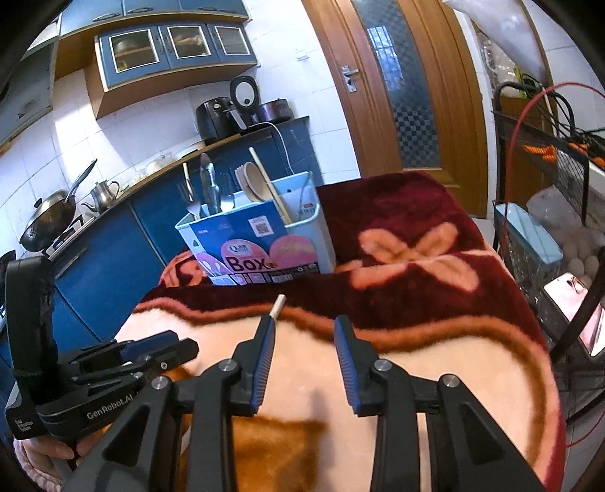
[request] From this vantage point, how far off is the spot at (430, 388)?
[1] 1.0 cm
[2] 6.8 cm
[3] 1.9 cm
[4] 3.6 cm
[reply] [2]
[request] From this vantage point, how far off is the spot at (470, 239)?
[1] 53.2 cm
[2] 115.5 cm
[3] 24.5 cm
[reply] [3]
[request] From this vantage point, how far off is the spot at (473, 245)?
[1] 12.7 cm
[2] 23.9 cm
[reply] [2]
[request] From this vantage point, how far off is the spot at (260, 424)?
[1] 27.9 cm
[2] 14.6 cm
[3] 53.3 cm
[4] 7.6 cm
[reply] [2]
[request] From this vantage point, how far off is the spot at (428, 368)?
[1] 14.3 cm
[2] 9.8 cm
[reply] [1]
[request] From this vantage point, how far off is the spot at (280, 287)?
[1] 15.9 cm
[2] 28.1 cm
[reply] [2]
